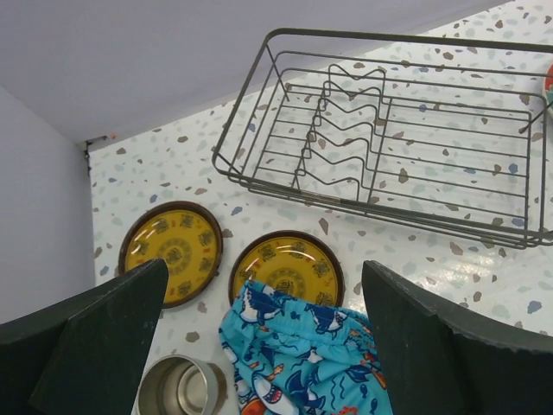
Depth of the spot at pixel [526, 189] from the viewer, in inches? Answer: roughly 18 in
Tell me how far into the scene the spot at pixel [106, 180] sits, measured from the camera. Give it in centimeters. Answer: roughly 58 cm
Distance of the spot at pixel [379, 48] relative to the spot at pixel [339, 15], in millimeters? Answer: roughly 94 mm
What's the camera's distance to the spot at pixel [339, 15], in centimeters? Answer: roughly 57 cm
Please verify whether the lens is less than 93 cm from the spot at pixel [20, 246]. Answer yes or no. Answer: yes
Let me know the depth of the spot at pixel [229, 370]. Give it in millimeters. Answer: roughly 419 mm
